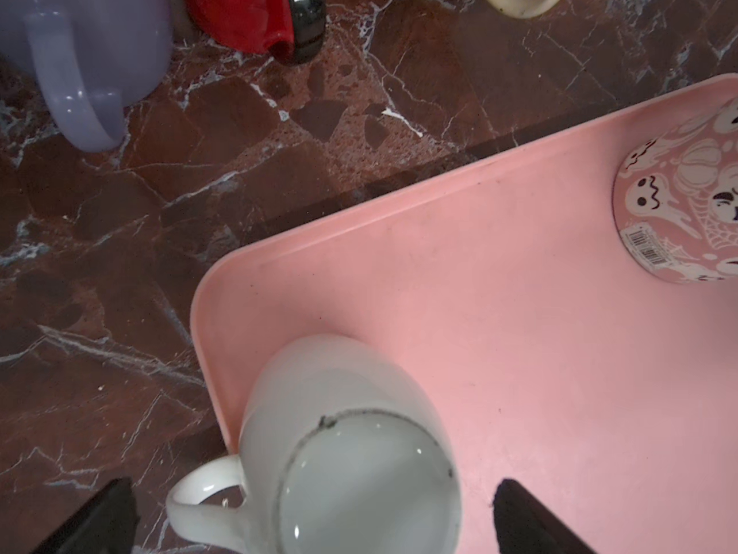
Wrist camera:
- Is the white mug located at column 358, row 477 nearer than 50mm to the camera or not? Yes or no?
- No.
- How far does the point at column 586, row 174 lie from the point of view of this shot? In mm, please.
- 256mm.
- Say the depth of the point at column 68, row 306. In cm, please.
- 17.8cm.
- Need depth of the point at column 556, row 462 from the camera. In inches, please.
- 9.1in.
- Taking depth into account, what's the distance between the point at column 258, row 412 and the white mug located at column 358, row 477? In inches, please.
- 1.7in.
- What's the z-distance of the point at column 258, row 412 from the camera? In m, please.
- 0.127m.
